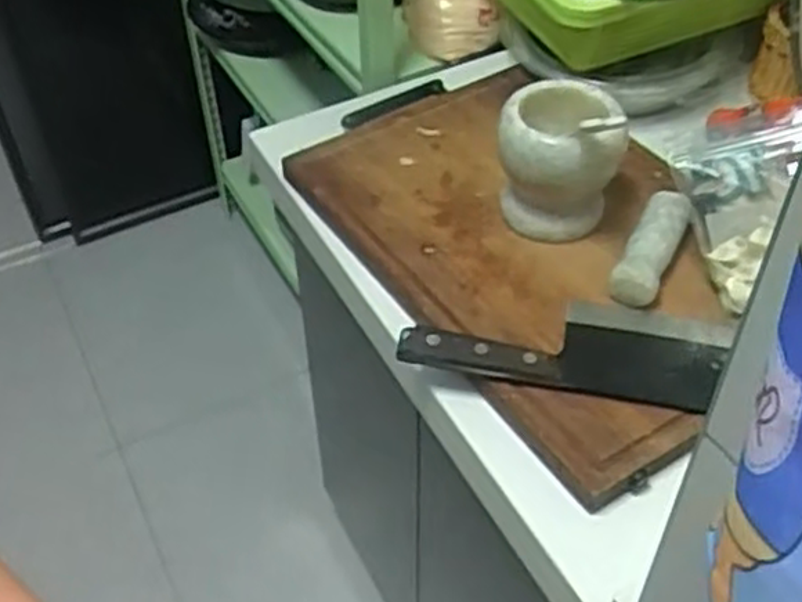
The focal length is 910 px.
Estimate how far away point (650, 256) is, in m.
0.71
